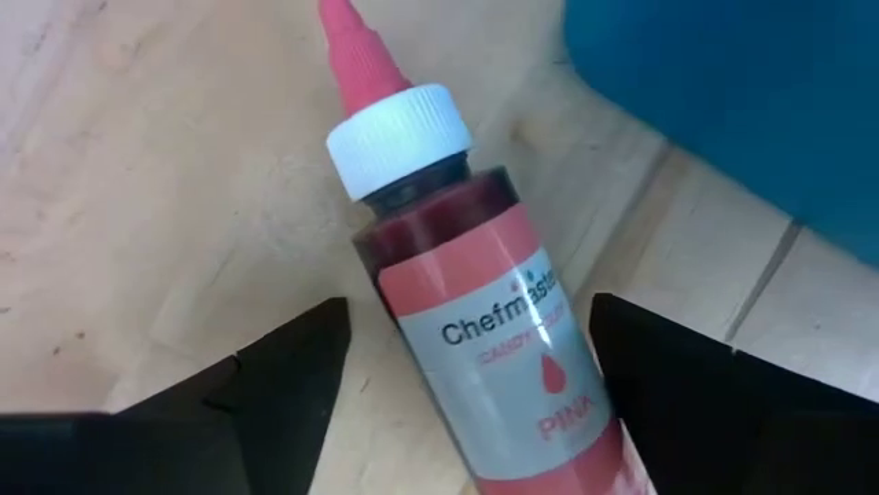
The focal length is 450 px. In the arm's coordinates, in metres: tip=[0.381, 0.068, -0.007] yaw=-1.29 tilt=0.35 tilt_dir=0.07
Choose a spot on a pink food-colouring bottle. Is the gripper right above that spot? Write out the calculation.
Pink food-colouring bottle: pixel (474, 310)
Spot straight below the gripper: (481, 320)
Error right in the image ≈ -0.007 m
Error up in the image ≈ 0.007 m
Image right, in the arm's axes = (cos(yaw), sin(yaw)) = (cos(-1.29), sin(-1.29)) = (0.277, -0.961)
Image up, in the arm's axes = (-sin(yaw), cos(yaw)) = (0.961, 0.277)
Move = error right × image right + error up × image up = -0.007 × (0.277, -0.961) + 0.007 × (0.961, 0.277) = (0.005, 0.009) m
New position = tip + move = (0.381, 0.068) + (0.005, 0.009) = (0.386, 0.077) m
Length of the move = √(0.005² + 0.009²) = 0.010 m
Lined up (within 0.02 m)? 0.010 < 0.02, so yes
